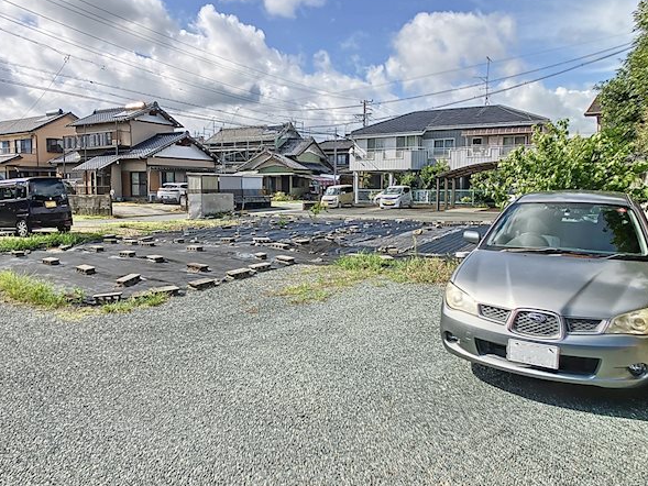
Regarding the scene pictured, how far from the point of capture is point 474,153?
3138cm

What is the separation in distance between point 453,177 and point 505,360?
879 inches

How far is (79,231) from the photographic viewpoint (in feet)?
46.7

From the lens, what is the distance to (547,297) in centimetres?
307

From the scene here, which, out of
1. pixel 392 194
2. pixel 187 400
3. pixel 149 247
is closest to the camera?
pixel 187 400

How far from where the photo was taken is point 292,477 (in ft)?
7.45

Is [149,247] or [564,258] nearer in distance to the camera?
[564,258]

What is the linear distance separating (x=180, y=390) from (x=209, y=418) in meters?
0.50

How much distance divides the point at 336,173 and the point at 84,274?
147 ft

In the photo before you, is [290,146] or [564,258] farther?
[290,146]

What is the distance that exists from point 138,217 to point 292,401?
20.4 meters

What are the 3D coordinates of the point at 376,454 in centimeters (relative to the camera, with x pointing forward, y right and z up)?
(249, 28, -114)

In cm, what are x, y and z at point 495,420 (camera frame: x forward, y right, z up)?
(287, 105, -109)

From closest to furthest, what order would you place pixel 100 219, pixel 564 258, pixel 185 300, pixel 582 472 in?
pixel 582 472
pixel 564 258
pixel 185 300
pixel 100 219

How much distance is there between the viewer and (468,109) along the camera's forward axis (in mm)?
36389

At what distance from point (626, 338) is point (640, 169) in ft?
15.6

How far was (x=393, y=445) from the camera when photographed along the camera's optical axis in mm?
2579

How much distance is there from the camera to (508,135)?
31.7 metres

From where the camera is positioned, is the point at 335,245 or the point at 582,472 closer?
the point at 582,472

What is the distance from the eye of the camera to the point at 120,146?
34.4 meters

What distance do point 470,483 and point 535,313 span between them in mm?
1210

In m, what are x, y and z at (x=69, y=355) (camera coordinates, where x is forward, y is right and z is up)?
(3.94, -2.20, -0.97)

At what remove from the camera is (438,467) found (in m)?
2.38
